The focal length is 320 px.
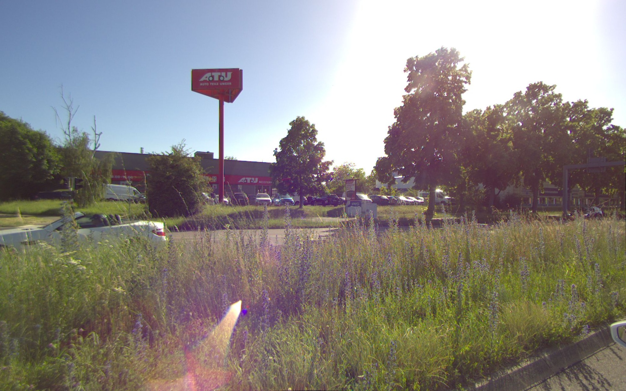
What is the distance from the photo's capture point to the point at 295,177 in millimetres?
30997

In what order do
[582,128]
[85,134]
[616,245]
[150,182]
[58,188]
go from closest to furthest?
[616,245] → [150,182] → [85,134] → [58,188] → [582,128]

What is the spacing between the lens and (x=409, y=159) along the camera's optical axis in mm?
29906

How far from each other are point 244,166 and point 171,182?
31523 millimetres

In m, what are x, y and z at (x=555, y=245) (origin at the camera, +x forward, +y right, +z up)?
(6.54, 4.89, -0.94)

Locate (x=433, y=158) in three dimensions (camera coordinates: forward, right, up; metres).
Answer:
(32.30, 11.89, 3.79)

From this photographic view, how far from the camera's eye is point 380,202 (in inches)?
1599

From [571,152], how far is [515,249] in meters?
51.6

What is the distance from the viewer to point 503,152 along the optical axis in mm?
33058

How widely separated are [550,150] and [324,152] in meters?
31.7

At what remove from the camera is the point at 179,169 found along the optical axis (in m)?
27.0

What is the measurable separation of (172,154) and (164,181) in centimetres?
251

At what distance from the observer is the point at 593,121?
53.8 m

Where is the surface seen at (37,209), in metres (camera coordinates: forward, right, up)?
(29.16, -25.19, -1.07)

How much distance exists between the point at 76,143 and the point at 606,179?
73107 millimetres

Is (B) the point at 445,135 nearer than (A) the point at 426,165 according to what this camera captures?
Yes

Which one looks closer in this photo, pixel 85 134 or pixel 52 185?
pixel 85 134

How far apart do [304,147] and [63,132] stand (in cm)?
2271

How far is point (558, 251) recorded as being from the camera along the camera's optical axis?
642 centimetres

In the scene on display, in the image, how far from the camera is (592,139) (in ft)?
150

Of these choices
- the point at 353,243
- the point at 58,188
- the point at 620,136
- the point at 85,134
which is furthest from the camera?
the point at 620,136

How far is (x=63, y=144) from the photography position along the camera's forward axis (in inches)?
1101

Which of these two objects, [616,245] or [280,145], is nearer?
[616,245]
